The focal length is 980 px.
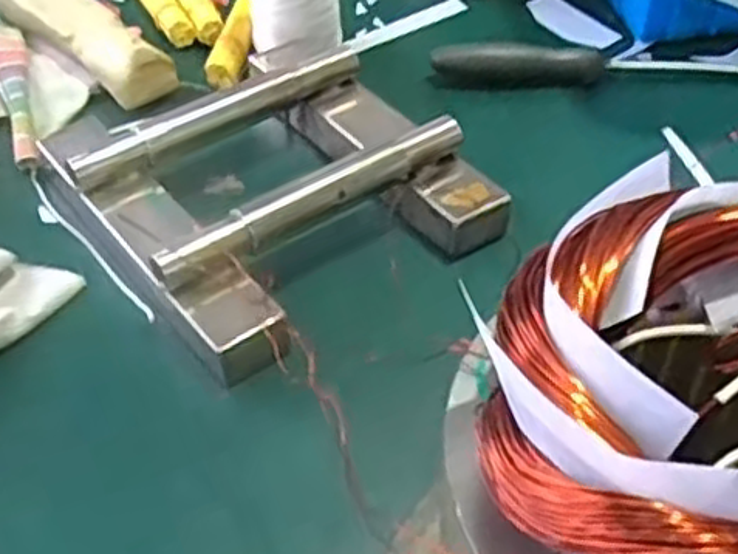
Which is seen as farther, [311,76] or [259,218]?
[311,76]

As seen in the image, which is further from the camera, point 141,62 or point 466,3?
point 466,3

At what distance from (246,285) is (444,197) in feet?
0.374

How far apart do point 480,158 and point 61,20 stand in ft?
0.912

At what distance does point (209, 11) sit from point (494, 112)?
0.660 ft

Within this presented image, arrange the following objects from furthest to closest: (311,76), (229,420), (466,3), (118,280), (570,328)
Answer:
(466,3) → (311,76) → (118,280) → (229,420) → (570,328)

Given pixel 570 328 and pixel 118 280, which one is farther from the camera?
pixel 118 280

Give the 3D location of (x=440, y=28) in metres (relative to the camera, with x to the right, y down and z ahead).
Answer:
(0.048, -0.168, 0.662)

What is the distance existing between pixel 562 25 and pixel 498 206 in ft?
0.743

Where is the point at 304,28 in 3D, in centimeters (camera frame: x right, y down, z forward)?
(-4.1, -15.5, 60.9)

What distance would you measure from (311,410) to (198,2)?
34.2 centimetres

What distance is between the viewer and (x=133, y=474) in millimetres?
423

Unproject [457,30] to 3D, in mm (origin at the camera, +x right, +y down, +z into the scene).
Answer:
(59, -167, 662)

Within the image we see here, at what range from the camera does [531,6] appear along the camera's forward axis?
0.682 meters

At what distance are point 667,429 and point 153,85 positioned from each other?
1.456ft

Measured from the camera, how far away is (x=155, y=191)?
506mm

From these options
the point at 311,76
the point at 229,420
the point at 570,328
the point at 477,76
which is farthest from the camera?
the point at 477,76

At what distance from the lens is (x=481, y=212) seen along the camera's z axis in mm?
491

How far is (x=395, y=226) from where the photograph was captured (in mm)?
519

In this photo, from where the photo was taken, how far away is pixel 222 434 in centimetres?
43.2

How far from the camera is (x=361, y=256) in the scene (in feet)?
1.664

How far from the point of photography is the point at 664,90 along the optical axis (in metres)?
0.600

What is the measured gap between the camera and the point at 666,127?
58.3 cm
